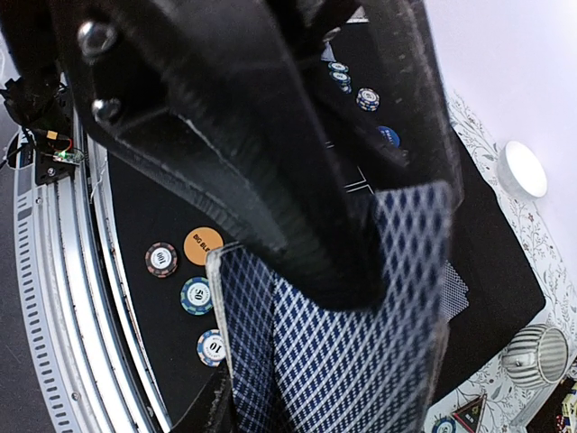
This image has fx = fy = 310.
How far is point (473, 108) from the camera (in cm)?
56.5
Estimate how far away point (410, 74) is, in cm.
5.3
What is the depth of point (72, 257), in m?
0.325
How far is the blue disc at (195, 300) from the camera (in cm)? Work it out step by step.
Physical size ≈ 4.2 cm
Edges: (192, 278), (198, 315)
Apparent size = √((198 − 192)² + (315 − 278)²) = 37 px
Depth = focal length × physical size / apparent size = 310 × 4.2 / 37 = 35.2 cm
